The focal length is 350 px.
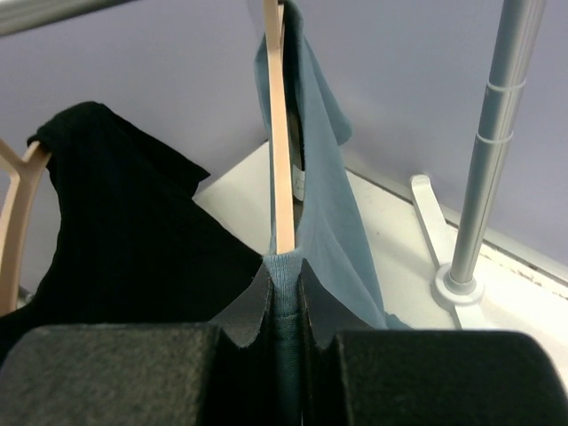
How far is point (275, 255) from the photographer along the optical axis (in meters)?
0.122

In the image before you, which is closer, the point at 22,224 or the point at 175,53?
the point at 22,224

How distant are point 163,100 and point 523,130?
1.679 ft

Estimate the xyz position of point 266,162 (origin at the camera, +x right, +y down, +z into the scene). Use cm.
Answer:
(-4.7, -10.7, 67.2)

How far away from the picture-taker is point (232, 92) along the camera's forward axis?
65.6 centimetres

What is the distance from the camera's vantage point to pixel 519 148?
1.292 ft

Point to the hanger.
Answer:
(282, 160)

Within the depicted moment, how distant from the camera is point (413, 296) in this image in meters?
0.450

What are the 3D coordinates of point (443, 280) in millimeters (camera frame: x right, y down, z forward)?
(187, 77, 428)

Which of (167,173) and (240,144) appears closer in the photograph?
(167,173)

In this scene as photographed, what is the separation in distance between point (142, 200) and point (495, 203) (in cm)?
44.7

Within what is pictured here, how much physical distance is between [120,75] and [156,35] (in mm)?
80

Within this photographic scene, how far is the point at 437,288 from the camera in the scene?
429 mm

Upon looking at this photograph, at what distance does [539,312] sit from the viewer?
40.6cm

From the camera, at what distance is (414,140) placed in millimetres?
503

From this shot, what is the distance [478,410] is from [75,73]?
57.5 centimetres

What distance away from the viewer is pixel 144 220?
14.81 inches

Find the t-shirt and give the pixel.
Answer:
(328, 204)

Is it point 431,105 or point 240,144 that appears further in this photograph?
point 240,144
